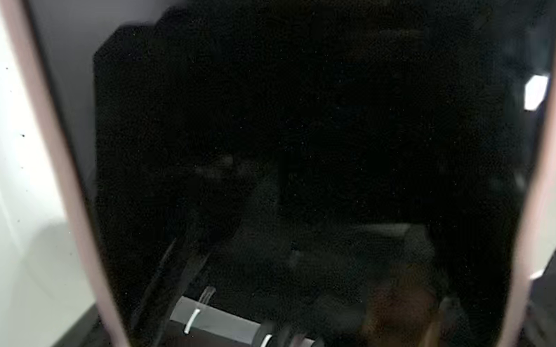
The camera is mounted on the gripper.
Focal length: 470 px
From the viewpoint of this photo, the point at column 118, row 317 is 95 mm away.
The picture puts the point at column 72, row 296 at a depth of 277 mm.
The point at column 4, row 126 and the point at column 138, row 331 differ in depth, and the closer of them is the point at column 138, row 331.
